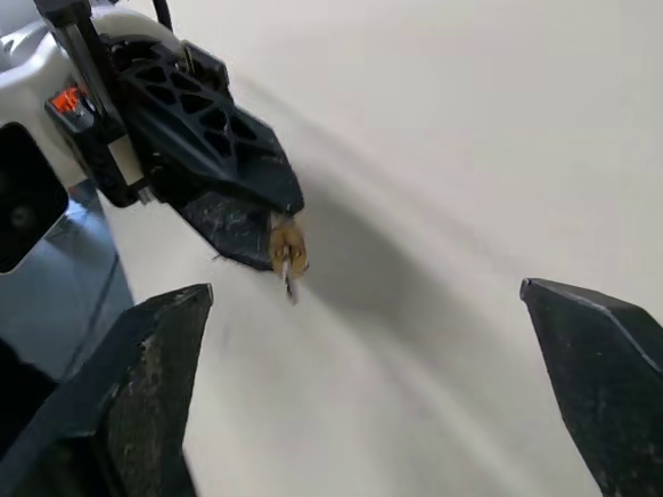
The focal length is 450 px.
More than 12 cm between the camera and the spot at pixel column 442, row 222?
yes
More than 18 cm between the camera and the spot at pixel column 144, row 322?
no
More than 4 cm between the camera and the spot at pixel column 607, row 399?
yes
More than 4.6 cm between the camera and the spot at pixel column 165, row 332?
yes
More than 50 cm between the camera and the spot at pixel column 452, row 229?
no
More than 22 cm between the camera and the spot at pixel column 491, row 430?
no
